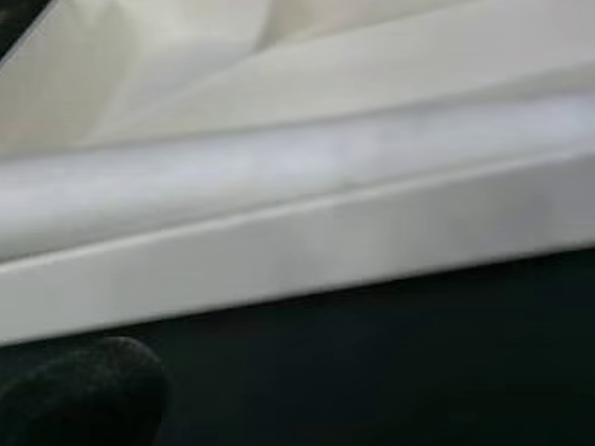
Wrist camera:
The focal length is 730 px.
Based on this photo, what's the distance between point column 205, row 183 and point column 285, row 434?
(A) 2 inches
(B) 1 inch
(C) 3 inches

C

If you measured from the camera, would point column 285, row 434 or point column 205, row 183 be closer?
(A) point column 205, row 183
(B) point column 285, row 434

B

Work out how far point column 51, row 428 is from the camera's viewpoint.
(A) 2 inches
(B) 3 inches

B

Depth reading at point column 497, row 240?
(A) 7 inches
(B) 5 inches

A

